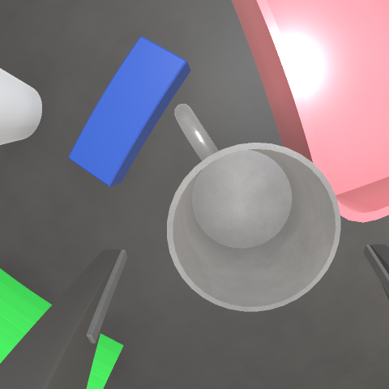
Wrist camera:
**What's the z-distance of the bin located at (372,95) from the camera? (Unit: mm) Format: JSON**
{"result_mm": 207}

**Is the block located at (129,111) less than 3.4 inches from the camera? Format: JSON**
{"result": false}

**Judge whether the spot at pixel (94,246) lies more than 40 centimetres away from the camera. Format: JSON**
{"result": false}

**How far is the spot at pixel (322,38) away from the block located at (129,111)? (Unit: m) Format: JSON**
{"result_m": 0.171}

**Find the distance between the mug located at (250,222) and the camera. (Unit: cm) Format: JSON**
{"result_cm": 23.2}

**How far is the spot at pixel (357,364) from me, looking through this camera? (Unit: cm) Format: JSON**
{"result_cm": 25.0}

